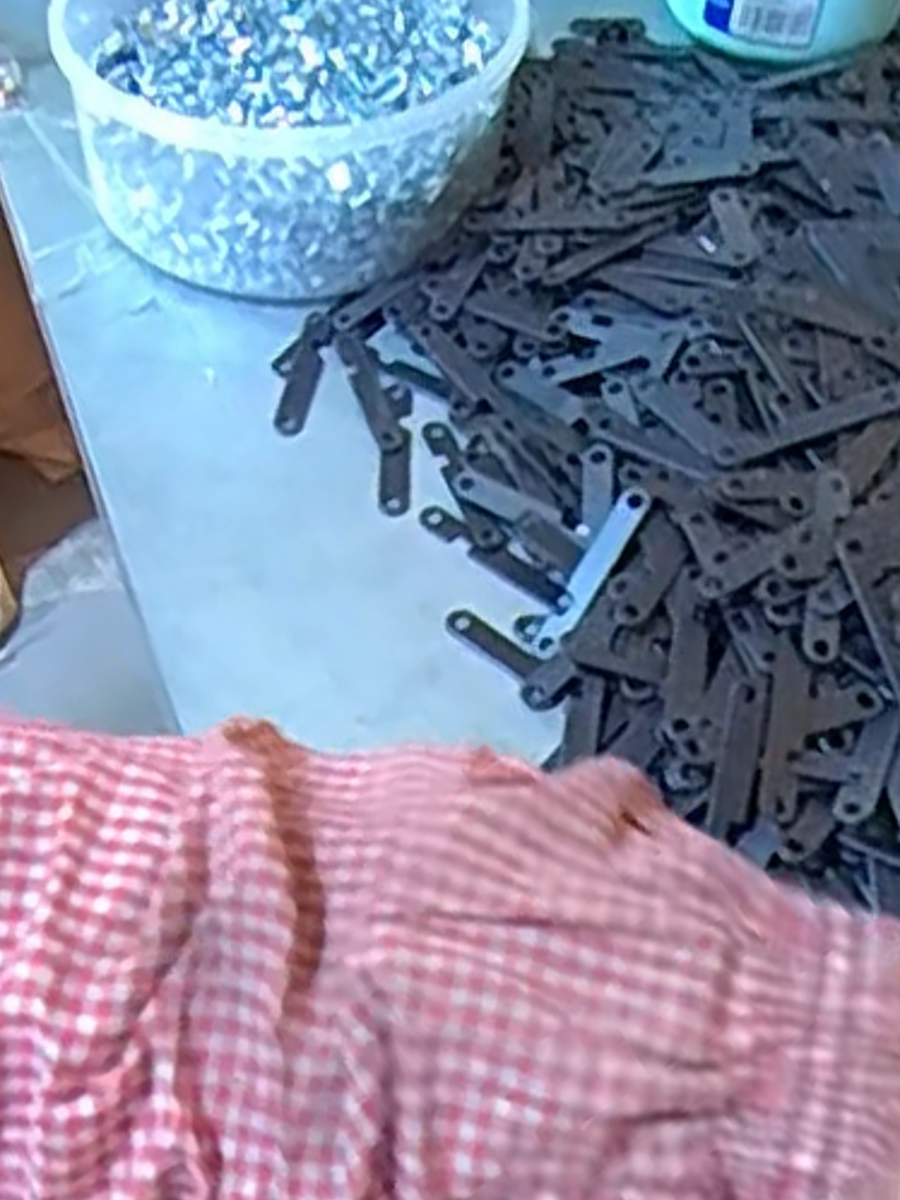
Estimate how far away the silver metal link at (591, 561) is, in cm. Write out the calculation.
Opposite edges: (644, 491), (539, 653)
Physical span ~ 5.1 cm
Span in the image = sqrt((644 - 539)**2 + (653 - 491)**2) = 193 px
Focal length ~ 1530 px
Depth = focal length * physical span / span in the image = 1530 * 5.1 / 193 = 40.4 cm
